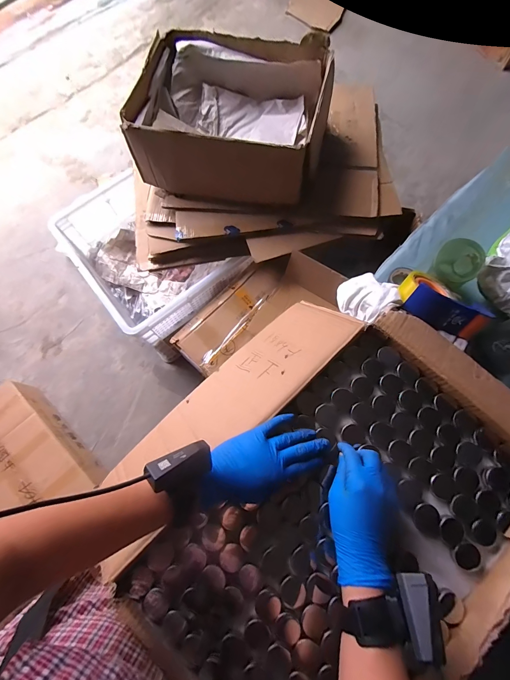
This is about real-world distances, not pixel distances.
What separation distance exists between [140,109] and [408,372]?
3.185ft

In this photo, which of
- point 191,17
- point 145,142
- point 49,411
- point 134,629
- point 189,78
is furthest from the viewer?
point 191,17

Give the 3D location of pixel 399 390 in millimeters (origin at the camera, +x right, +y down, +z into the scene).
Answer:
(220, 77, 471)

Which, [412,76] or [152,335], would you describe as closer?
[152,335]

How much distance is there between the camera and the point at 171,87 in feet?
3.13

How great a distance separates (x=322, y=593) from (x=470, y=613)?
18.3 centimetres

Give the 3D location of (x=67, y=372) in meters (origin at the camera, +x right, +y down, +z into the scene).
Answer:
(-0.842, 0.148, 1.393)

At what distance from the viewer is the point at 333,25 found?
1987mm

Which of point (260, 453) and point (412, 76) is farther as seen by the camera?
point (412, 76)

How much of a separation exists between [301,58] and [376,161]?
0.37 meters

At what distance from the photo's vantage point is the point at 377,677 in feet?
0.94

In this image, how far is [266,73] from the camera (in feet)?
3.14

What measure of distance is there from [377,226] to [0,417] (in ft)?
4.91

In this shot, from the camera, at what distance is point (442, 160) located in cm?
164.0

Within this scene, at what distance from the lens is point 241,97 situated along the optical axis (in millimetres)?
1020

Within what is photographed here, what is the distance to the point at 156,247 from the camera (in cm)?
100.1

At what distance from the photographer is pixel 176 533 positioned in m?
0.42

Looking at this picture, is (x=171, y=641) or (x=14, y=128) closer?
(x=171, y=641)

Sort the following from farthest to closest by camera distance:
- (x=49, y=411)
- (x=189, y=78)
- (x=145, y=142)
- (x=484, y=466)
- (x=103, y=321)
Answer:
(x=103, y=321) > (x=49, y=411) > (x=189, y=78) > (x=145, y=142) > (x=484, y=466)

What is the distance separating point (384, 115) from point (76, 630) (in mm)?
2356

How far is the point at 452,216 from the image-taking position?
2.467ft

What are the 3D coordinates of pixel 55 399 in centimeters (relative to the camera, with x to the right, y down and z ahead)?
(-86.5, 25.9, 134.7)

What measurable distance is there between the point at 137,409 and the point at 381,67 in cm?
224.3
